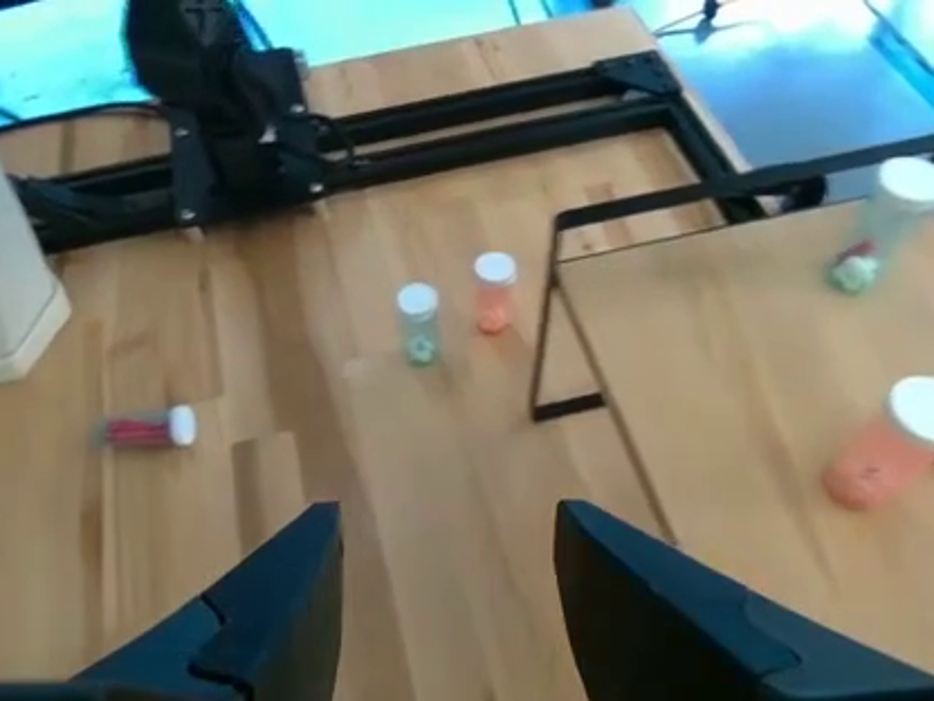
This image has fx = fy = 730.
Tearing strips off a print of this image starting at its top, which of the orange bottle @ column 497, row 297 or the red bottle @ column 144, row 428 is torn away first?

the orange bottle

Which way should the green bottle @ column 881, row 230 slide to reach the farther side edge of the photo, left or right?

left

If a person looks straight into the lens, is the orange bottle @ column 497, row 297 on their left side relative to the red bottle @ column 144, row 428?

yes

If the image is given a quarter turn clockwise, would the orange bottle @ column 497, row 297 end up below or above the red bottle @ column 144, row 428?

below

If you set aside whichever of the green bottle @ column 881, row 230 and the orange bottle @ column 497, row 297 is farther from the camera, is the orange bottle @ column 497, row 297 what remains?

no

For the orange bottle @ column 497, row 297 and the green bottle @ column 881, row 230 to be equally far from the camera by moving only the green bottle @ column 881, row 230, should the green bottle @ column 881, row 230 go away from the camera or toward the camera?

away from the camera

